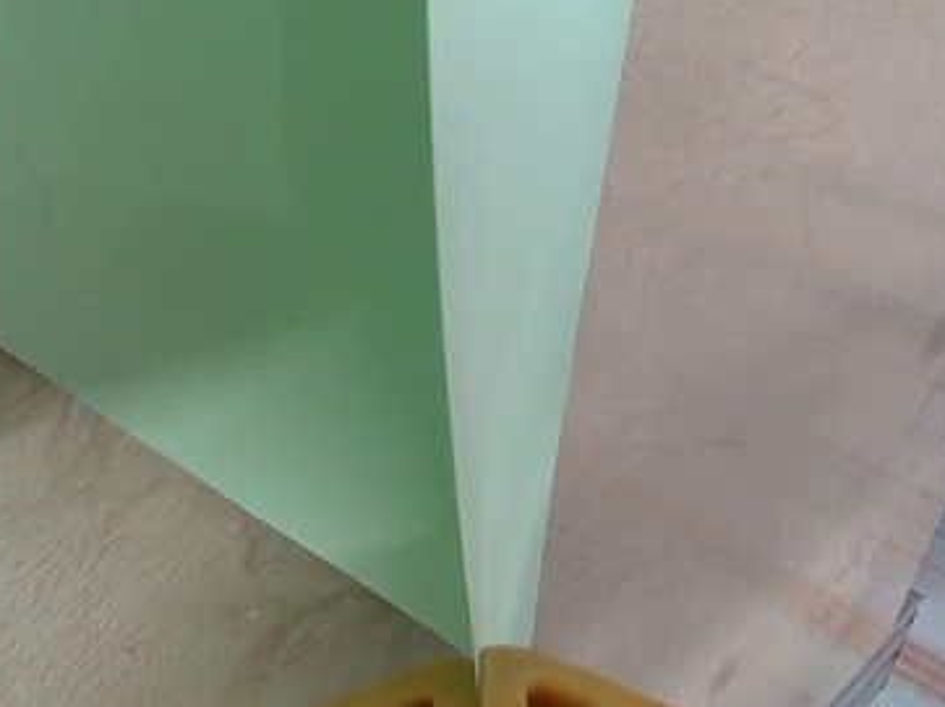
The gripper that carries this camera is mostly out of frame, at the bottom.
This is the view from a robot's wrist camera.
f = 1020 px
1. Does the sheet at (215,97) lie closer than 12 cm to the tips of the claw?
yep
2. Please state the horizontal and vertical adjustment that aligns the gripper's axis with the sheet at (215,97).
left 2.0 cm; up 5.4 cm
